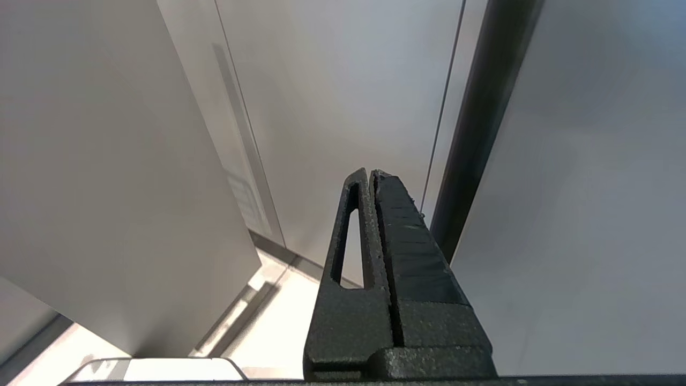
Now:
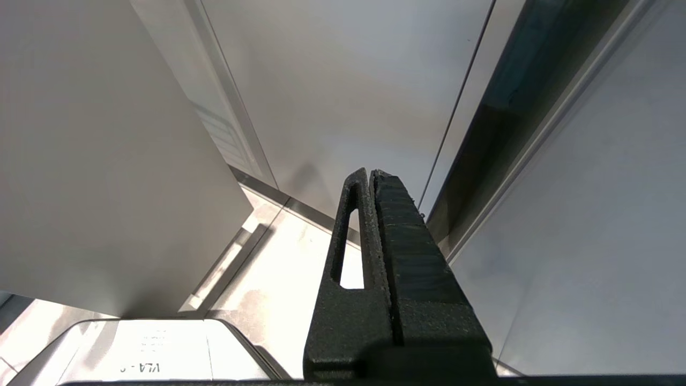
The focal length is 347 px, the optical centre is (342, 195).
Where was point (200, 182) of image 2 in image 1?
[219, 231]
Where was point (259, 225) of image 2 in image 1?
[265, 283]
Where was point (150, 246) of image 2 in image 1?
[169, 286]
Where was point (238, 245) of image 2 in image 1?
[244, 302]
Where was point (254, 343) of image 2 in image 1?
out of view
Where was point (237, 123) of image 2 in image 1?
[254, 182]
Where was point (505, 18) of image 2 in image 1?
[459, 89]
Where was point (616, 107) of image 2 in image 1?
[523, 134]
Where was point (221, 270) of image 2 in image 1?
[226, 326]
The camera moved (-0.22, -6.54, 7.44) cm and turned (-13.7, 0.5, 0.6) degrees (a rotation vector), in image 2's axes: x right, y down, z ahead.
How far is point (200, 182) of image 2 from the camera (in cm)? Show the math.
Match in image 1: (219, 231)
Lens distortion: small
Without the rotation = (219, 231) rotated by (13.7, -0.5, -0.6) degrees = (215, 149)
Disparity in y = 149 - 182 = -33 px
Pixels from centre = 149 - 195 = -46 px
Depth = (focal length * move down - pixels from centre * move ahead) / disparity = (347 * (-6.54) - (-46) * 7.44) / (-33) = (-2269.38 - (-342.24)) / (-33) = -1927.14 / (-33) = 58.4 cm
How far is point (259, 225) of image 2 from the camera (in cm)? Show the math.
Match in image 1: (265, 283)
Lens distortion: small
Without the rotation = (265, 283) rotated by (13.7, -0.5, -0.6) degrees = (265, 199)
Disparity in y = 199 - 225 = -26 px
Pixels from centre = 199 - 195 = 4 px
Depth = (focal length * move down - pixels from centre * move ahead) / disparity = (347 * (-6.54) - 4 * 7.44) / (-26) = (-2269.38 - 29.76) / (-26) = -2299.14 / (-26) = 88.4 cm
